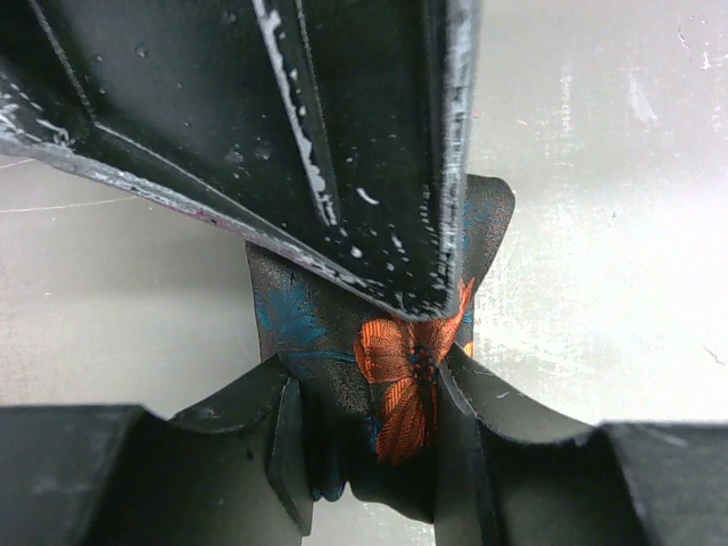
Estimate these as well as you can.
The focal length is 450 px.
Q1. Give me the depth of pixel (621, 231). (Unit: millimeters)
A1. 149

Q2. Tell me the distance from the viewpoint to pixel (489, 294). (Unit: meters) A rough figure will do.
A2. 0.15

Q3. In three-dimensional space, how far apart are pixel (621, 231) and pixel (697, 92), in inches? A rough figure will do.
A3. 2

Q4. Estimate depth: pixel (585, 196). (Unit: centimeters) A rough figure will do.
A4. 15

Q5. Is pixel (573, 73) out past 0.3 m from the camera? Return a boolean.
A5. false

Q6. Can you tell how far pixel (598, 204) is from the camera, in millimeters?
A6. 149

